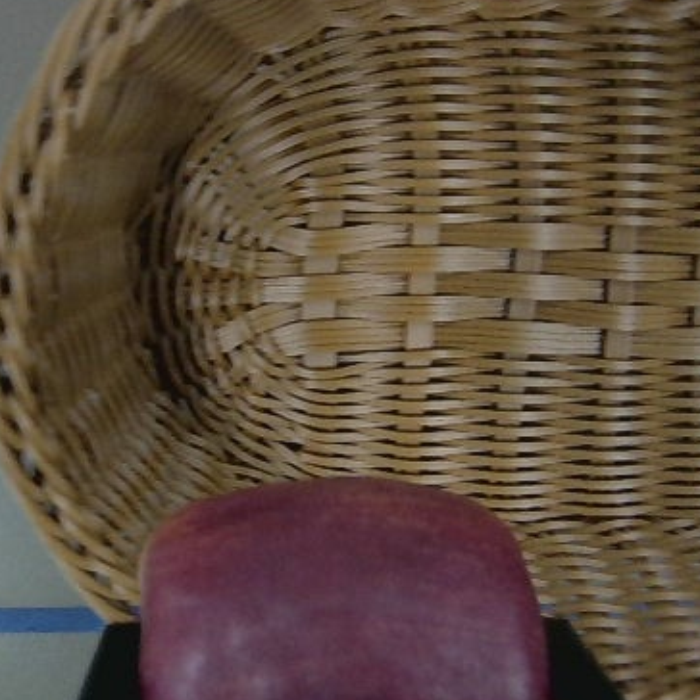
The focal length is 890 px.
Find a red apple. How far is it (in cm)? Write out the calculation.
Position in the image: (347, 639)
Edge pixels: (143, 640), (543, 640)
Apparent size = 543 - 143 = 400 px
Real size: about 5.8 cm
Depth = focal length * real size / apparent size = 890 * 5.8 / 400 = 12.9 cm
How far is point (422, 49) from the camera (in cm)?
28.0
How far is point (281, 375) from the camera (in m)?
0.299
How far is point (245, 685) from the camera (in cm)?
12.0
